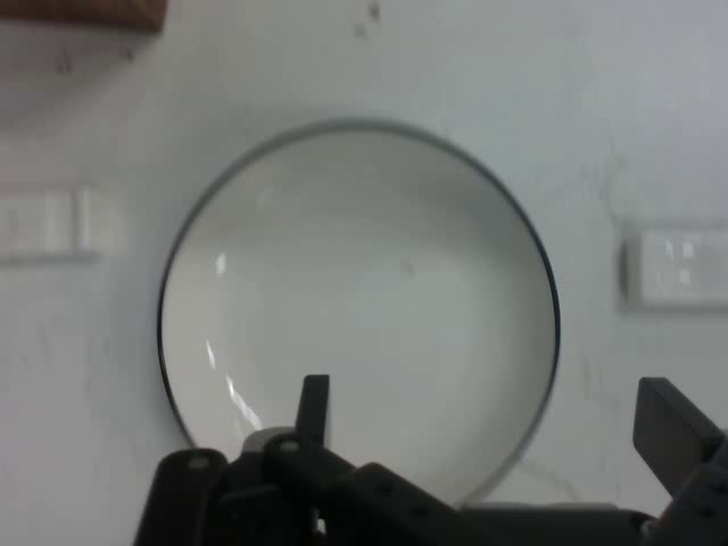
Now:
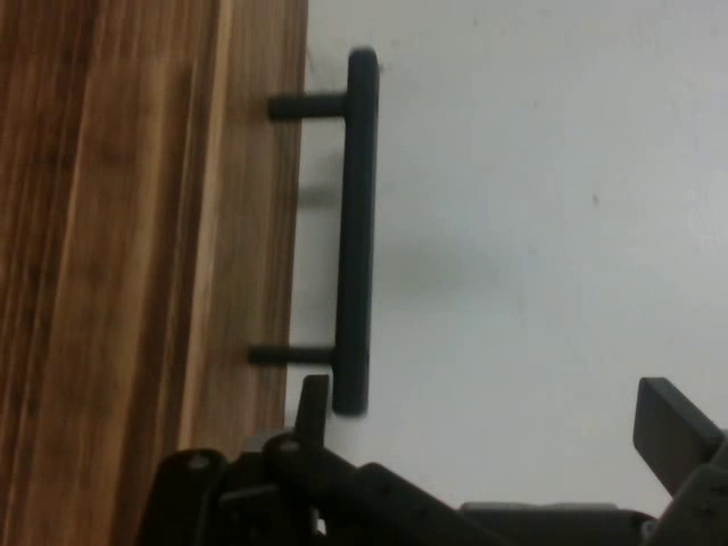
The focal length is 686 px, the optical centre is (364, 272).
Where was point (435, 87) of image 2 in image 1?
out of view
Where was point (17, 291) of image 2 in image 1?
out of view
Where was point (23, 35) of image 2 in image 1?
out of view
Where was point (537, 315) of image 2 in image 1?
out of view
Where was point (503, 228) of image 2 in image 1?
out of view
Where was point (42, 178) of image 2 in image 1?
out of view
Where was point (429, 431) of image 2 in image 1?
out of view
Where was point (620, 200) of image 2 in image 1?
out of view
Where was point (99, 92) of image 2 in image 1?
out of view
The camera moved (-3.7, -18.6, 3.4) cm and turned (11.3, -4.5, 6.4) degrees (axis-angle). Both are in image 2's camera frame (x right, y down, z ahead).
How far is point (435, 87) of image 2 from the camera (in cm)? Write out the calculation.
In image 1: out of view, so can't triangulate
Depth ≈ 40.3 cm
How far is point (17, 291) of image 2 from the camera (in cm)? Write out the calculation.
In image 1: out of view, so can't triangulate
Depth ≈ 26.9 cm
